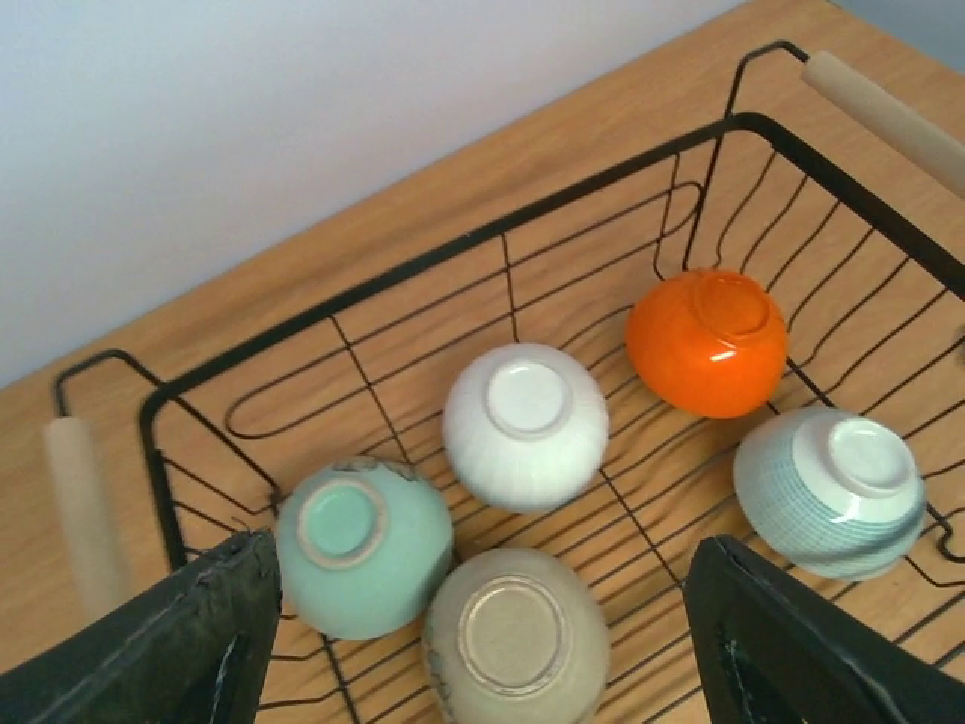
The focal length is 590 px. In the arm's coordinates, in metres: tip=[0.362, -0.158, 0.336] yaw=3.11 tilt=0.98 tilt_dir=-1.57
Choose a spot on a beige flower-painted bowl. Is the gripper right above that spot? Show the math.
Beige flower-painted bowl: pixel (514, 634)
Going straight down, the gripper lands at: (509, 658)
Error right in the image ≈ 0.003 m
Error up in the image ≈ 0.011 m
Image right, in the arm's axes = (cos(yaw), sin(yaw)) = (cos(3.11), sin(3.11)) = (-1.000, 0.032)
Image up, in the arm's axes = (-sin(yaw), cos(yaw)) = (-0.032, -1.000)
Move = error right · image right + error up · image up = 0.003 · (-1.000, 0.032) + 0.011 · (-0.032, -1.000) = (-0.003, -0.011) m
Goal = tip + move = (0.362, -0.158) + (-0.003, -0.011) = (0.359, -0.169) m
Distance to move = √((-0.003)² + (-0.011)²) = 0.011 m
Lined up (within 0.02 m)? 0.011 < 0.02, so yes
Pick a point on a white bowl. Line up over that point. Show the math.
White bowl: pixel (523, 415)
Going straight down, the gripper lands at: (509, 658)
Error right in the image ≈ 0.011 m
Error up in the image ≈ 0.136 m
Image right, in the arm's axes = (cos(yaw), sin(yaw)) = (cos(3.11), sin(3.11)) = (-1.000, 0.032)
Image up, in the arm's axes = (-sin(yaw), cos(yaw)) = (-0.032, -1.000)
Move = error right · image right + error up · image up = 0.011 · (-1.000, 0.032) + 0.136 · (-0.032, -1.000) = (-0.015, -0.136) m
Goal = tip + move = (0.362, -0.158) + (-0.015, -0.136) = (0.347, -0.294) m
Distance to move = √((-0.015)² + (-0.136)²) = 0.137 m
Lined up already (within 0.02 m)? 0.137 ≥ 0.02, so no
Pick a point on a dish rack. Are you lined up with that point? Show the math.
Dish rack: pixel (350, 377)
Going straight down, the gripper lands at: (509, 658)
Error right in the image ≈ -0.129 m
Error up in the image ≈ 0.209 m
Image right, in the arm's axes = (cos(yaw), sin(yaw)) = (cos(3.11), sin(3.11)) = (-1.000, 0.032)
Image up, in the arm's axes = (-sin(yaw), cos(yaw)) = (-0.032, -1.000)
Move = error right · image right + error up · image up = -0.129 · (-1.000, 0.032) + 0.209 · (-0.032, -1.000) = (0.122, -0.213) m
Goal = tip + move = (0.362, -0.158) + (0.122, -0.213) = (0.484, -0.371) m
Distance to move = √(0.122² + (-0.213)²) = 0.245 m
Lined up (within 0.02 m)? 0.245 ≥ 0.02, so no
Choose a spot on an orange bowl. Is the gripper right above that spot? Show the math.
Orange bowl: pixel (704, 332)
Going straight down, the gripper lands at: (509, 658)
Error right in the image ≈ 0.133 m
Error up in the image ≈ 0.194 m
Image right, in the arm's axes = (cos(yaw), sin(yaw)) = (cos(3.11), sin(3.11)) = (-1.000, 0.032)
Image up, in the arm's axes = (-sin(yaw), cos(yaw)) = (-0.032, -1.000)
Move = error right · image right + error up · image up = 0.133 · (-1.000, 0.032) + 0.194 · (-0.032, -1.000) = (-0.139, -0.190) m
Goal = tip + move = (0.362, -0.158) + (-0.139, -0.190) = (0.223, -0.348) m
Distance to move = √((-0.139)² + (-0.190)²) = 0.235 m
Lined up (within 0.02 m)? 0.235 ≥ 0.02, so no
